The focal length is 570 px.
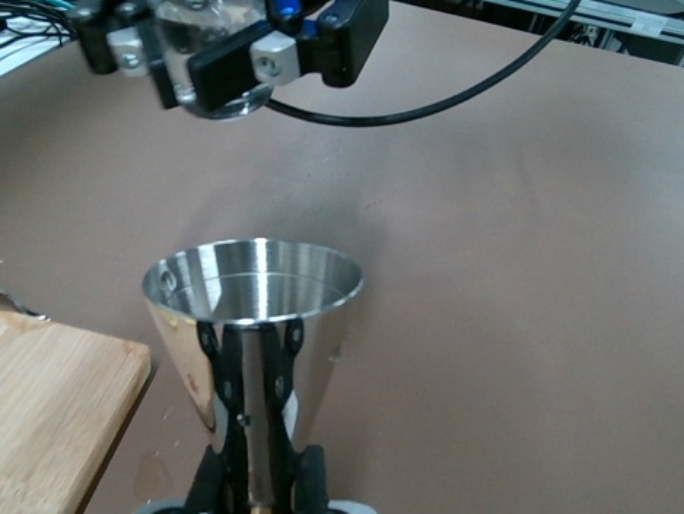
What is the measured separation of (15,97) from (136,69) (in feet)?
1.230

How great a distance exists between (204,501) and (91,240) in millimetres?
295

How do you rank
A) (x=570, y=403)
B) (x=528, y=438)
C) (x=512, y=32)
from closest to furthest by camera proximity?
(x=528, y=438) < (x=570, y=403) < (x=512, y=32)

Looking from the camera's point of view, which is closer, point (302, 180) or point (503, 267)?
point (503, 267)

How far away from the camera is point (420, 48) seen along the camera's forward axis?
0.912m

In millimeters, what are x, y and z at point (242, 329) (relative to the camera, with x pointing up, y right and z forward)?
(-13, -18, 101)

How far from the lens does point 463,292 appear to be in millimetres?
414

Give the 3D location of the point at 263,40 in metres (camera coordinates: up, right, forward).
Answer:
(0.087, -0.032, 0.226)

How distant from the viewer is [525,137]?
26.80 inches

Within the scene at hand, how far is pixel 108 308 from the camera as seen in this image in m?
0.328

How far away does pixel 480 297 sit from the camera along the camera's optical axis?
41.3 cm

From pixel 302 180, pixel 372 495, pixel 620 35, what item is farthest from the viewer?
pixel 620 35

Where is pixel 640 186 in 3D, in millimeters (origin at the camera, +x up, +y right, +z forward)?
(76, 321, 631)

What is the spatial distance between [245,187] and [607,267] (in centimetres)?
30.6

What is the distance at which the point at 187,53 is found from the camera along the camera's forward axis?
223mm

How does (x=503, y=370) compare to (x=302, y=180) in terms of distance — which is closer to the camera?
(x=503, y=370)

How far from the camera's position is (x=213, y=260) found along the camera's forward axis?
0.132 metres

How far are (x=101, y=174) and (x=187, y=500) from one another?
1.237 ft

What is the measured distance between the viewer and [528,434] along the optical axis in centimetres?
32.0

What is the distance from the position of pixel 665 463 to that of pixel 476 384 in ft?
0.356

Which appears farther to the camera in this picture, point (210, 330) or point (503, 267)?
point (503, 267)

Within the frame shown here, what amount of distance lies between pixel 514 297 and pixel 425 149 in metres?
0.232

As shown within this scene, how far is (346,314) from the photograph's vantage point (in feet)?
0.372
